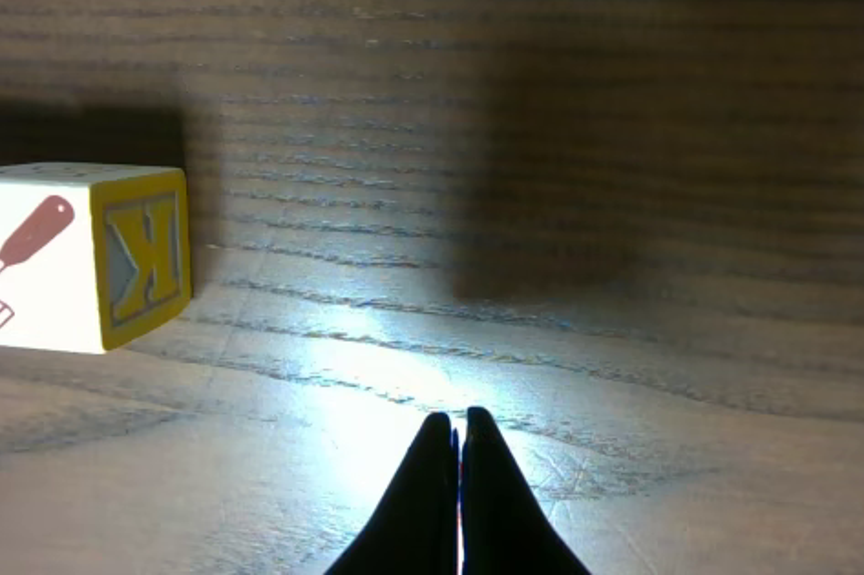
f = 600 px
Q1. Is the gripper currently to the right of the white block at x=57, y=234, so that it must move left?
A1. Yes

